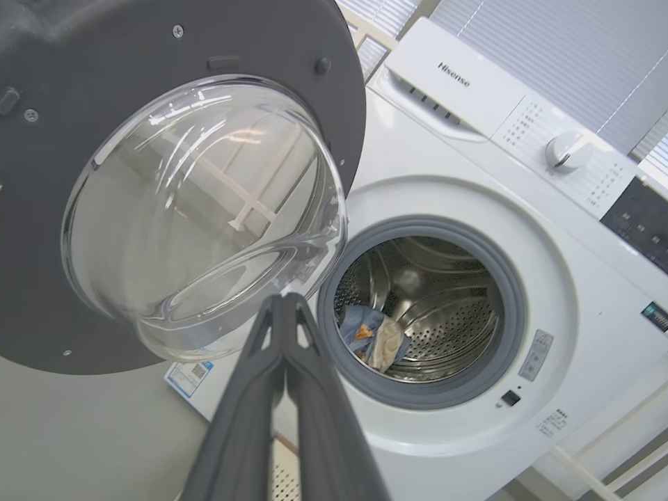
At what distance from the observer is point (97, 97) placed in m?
0.155

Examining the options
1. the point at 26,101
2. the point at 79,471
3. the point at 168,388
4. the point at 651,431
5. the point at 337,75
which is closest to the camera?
the point at 26,101

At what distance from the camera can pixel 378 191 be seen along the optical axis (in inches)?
20.94

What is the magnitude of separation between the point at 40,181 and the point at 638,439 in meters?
1.686

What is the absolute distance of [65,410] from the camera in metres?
0.491

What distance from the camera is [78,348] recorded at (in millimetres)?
241

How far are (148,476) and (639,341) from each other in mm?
749

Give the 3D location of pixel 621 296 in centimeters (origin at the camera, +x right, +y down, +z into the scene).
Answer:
(38.3, 6.1, 48.9)

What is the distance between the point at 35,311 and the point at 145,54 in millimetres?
172

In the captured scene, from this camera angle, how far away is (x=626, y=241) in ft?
1.583

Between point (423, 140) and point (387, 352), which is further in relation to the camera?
point (387, 352)

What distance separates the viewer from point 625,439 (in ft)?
3.902

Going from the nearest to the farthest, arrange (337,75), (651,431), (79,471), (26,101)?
(26,101)
(337,75)
(79,471)
(651,431)

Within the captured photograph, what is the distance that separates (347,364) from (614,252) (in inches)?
16.38

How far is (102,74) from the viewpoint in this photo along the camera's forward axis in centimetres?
15.1

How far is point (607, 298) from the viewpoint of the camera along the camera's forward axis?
492mm

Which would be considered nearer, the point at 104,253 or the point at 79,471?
the point at 104,253

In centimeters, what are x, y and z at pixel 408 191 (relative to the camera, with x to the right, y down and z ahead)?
(11.0, -8.8, 52.2)

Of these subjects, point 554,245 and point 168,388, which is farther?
point 168,388

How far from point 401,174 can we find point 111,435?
62.0cm

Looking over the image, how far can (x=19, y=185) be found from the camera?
0.489 ft

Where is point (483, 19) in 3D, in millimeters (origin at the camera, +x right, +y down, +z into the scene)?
(521, -804, 1202)

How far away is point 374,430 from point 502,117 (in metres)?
0.527
